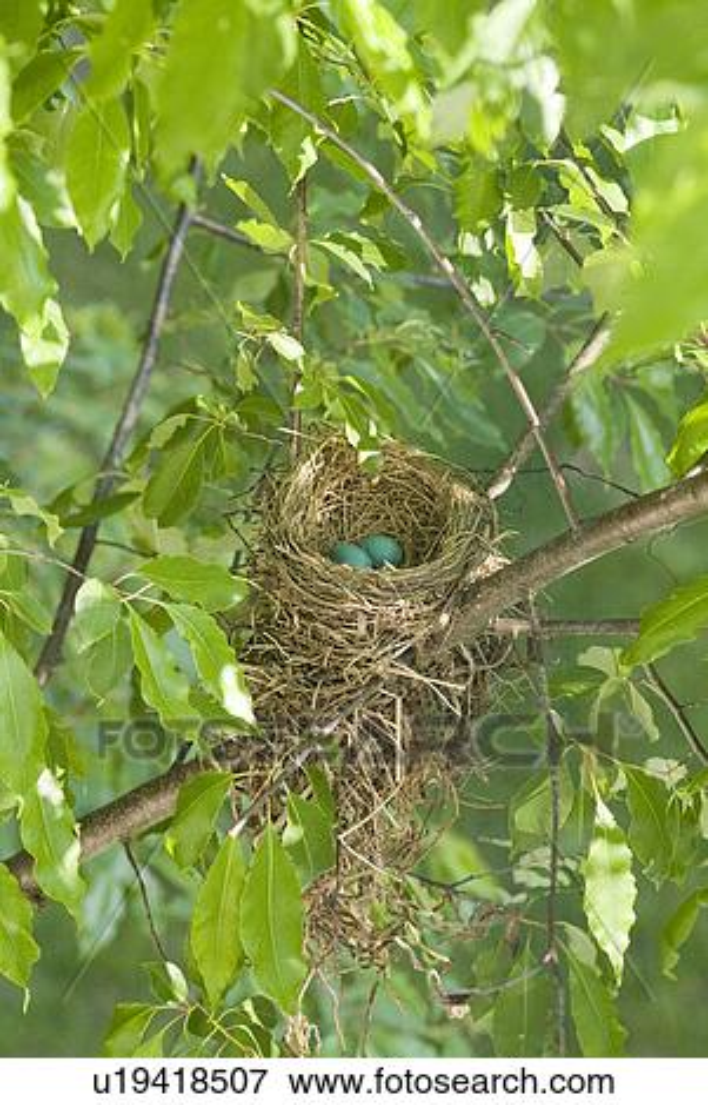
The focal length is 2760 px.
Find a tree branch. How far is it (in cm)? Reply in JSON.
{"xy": [116, 440], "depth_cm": 198.5}
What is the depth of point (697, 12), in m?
0.960
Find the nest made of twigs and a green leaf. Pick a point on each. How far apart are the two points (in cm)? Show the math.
Nest made of twigs: pixel (372, 661), depth: about 165.7 cm
Green leaf: pixel (274, 922), depth: about 150.2 cm
Difference in the image plane: about 14.7 cm
Depth difference = 165.7 - 150.2 = 15.5 cm
Total distance = sqrt(difference in the image plane^2 + depth difference^2) = sqrt(14.7^2 + 15.5^2) = 21.4 cm
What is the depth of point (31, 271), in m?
1.275
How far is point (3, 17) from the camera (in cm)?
119.7
